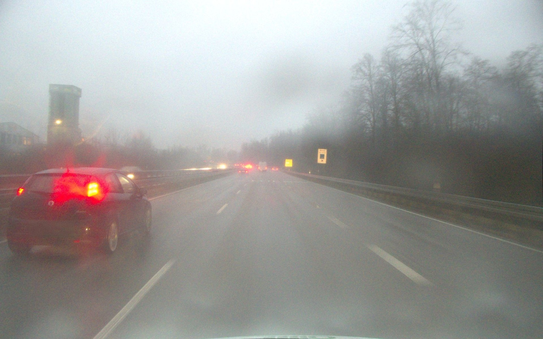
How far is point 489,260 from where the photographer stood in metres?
7.74

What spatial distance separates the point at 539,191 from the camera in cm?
1604

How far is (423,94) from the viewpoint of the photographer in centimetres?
3109

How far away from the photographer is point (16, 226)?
579 centimetres

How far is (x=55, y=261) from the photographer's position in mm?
5949

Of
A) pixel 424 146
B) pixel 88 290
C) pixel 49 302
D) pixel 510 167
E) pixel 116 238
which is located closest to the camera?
pixel 49 302

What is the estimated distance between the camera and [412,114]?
3177 centimetres

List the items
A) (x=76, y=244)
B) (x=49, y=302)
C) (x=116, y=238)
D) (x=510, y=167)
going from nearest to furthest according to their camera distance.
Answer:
(x=49, y=302) < (x=76, y=244) < (x=116, y=238) < (x=510, y=167)

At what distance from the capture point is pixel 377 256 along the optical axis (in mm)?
8175

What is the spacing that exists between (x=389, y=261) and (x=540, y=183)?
1094 cm

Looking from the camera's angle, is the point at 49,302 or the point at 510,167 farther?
the point at 510,167

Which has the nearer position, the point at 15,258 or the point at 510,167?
the point at 15,258

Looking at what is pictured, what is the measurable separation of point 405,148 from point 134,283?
2776 centimetres

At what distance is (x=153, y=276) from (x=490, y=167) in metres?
17.1

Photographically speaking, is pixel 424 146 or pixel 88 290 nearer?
pixel 88 290

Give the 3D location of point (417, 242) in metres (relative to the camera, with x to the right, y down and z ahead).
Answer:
(3.10, 1.59, 9.98)

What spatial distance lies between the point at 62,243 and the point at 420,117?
29.0 m

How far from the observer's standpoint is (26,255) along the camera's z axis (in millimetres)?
5817

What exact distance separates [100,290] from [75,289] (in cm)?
35

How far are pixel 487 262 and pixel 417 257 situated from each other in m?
1.13

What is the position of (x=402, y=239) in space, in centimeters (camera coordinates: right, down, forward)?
(279, 152, 1004)

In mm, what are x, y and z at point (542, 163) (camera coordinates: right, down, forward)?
(9521, -105, 16300)

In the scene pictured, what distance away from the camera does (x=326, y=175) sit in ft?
203
